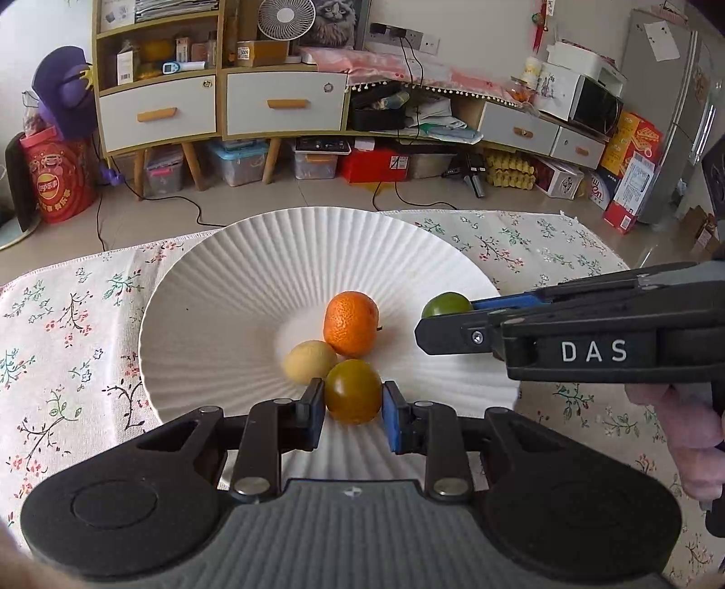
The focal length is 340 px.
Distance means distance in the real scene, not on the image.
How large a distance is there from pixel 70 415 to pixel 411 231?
0.856 ft

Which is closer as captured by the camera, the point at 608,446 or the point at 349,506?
the point at 349,506

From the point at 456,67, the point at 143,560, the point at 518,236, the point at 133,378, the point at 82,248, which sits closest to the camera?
the point at 143,560

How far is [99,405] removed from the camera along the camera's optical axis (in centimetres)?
15.2

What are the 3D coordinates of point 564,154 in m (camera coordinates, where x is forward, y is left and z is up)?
(1.240, -1.003, 0.738)

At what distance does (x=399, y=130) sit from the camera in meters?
0.989

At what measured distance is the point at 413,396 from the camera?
0.553 ft

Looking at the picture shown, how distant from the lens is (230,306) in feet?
0.633

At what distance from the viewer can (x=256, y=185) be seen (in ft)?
3.323

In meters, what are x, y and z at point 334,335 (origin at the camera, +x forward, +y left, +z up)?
(0.176, 0.009, -0.013)

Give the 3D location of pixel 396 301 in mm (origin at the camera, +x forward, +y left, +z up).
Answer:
(218, -29, 5)

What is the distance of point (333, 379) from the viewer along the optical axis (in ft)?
0.487

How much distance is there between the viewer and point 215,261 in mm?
202

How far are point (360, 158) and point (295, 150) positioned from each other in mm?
216

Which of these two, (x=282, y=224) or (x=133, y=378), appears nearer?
(x=133, y=378)

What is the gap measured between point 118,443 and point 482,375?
20.0 centimetres

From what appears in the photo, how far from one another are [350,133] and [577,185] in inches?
49.41

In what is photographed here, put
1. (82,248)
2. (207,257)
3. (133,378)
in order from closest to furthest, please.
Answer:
1. (133,378)
2. (207,257)
3. (82,248)

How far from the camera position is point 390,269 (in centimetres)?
22.9

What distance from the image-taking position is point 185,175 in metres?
0.937

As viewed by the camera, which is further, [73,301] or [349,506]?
[73,301]

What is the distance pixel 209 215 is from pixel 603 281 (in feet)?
3.103

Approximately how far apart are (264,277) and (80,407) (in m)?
0.149
